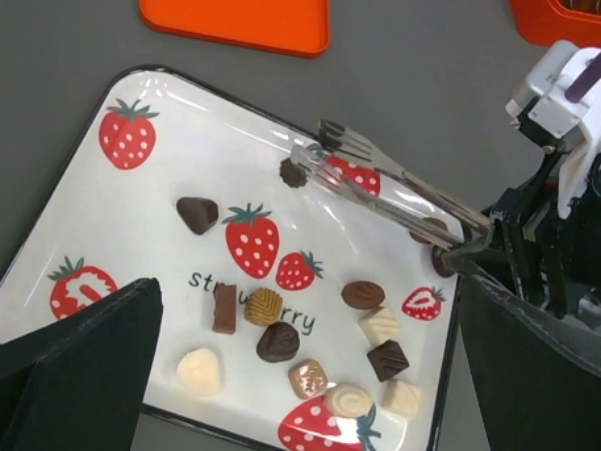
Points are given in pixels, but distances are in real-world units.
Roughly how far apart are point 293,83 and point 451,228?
8.04 inches

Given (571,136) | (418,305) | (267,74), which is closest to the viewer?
(571,136)

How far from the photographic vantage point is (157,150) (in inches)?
16.85

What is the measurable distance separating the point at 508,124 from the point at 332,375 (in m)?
0.35

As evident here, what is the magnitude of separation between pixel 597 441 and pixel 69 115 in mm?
430

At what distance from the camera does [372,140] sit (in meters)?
0.50

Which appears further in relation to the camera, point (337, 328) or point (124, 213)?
point (337, 328)

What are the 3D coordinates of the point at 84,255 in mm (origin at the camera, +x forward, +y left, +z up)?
(384, 161, -23)

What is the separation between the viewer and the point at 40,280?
36.9 cm

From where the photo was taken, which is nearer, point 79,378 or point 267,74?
point 79,378

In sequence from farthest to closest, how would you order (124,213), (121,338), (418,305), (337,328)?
(418,305)
(337,328)
(124,213)
(121,338)

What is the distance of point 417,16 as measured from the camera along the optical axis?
1.903 ft

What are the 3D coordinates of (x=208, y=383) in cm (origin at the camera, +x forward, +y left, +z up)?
(37.0, 6.6, -11.3)

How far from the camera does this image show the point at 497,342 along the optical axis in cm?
11.7

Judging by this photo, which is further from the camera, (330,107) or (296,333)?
(330,107)

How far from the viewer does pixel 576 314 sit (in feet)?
1.02

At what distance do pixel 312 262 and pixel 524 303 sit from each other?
32.6 cm

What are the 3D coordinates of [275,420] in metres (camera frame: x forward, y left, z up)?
(0.390, 0.019, -0.148)

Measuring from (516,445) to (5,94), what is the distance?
43.6 cm

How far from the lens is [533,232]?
267mm

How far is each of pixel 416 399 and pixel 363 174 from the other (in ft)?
0.66

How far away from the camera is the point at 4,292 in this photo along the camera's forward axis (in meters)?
0.35

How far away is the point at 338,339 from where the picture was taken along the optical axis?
42.6 cm
